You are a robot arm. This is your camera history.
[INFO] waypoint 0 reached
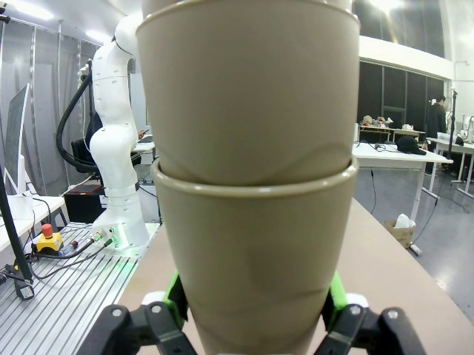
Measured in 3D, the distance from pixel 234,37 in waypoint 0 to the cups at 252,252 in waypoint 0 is 2.3 inches.
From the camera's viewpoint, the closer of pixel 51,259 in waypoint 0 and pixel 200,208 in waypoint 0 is pixel 200,208 in waypoint 0.
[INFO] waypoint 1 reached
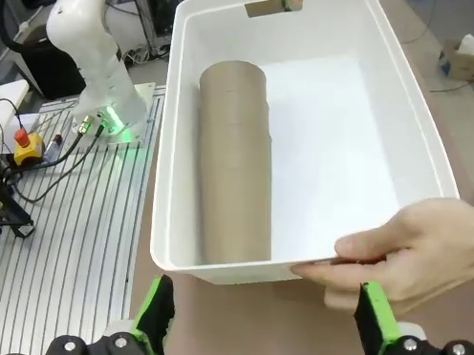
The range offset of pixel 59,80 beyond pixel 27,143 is 48.6 inches.
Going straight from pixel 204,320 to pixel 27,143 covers 27.6 inches.
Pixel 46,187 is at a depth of 31.4 inches.
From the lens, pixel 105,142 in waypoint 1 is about 33.7 inches away.
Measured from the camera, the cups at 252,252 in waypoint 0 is 3.1 inches away.
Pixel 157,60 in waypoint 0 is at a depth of 2.5 inches.
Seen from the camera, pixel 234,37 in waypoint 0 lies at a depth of 2.2 inches.
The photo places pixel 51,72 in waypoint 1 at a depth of 78.5 inches.
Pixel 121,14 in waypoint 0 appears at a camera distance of 127.5 inches.
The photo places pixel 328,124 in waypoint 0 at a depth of 2.7 inches.
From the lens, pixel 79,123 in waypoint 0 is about 149.1 inches away.
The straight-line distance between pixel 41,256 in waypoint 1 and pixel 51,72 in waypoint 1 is 69.5 inches.
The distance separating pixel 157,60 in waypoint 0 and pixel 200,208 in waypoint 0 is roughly 1.7 inches.
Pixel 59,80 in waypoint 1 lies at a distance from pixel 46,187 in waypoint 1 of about 62.4 inches.
